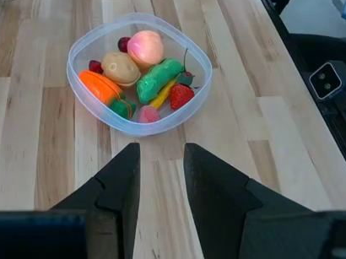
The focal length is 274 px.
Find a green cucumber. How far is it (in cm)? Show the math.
Pixel: (155, 82)
Opposite edges: (149, 70), (164, 86)
Span in pixels = √((164 - 149)² + (86 - 70)²) = 22 px
Physical span ≈ 2.8 cm
Depth = focal length · physical span / span in pixels = 274 · 2.8 / 22 = 34.9 cm
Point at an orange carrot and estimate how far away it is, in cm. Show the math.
Pixel: (98, 88)
Opposite edges: (79, 72), (116, 98)
Span in pixels = √((116 - 79)² + (98 - 72)²) = 45 px
Physical span ≈ 5.9 cm
Depth = focal length · physical span / span in pixels = 274 · 5.9 / 45 = 35.9 cm
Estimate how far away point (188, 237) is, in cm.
29.8
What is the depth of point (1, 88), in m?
0.367
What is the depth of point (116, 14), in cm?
48.0
